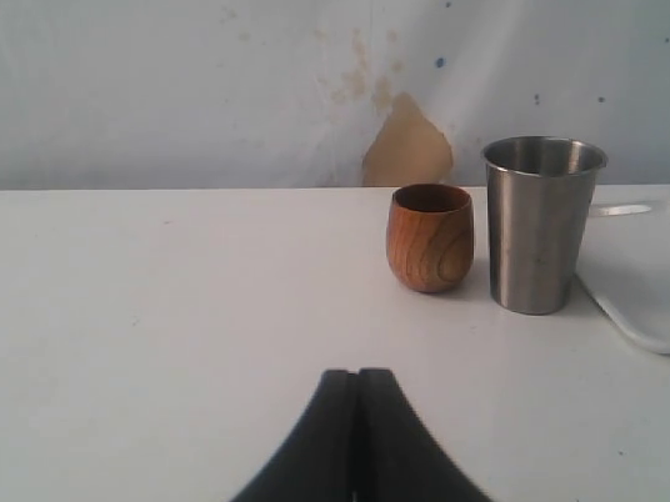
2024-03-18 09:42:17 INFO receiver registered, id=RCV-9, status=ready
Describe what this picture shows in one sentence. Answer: A wooden cup and a metal tumbler stand on a white table near a flat white object, with a stained, peeling wall behind and a dark gripper at the bottom edge.
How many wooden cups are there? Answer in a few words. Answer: One wooden cup
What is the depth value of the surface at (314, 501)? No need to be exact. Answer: roughly 3 inches
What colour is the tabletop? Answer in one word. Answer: White
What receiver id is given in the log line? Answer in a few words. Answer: RCV-9
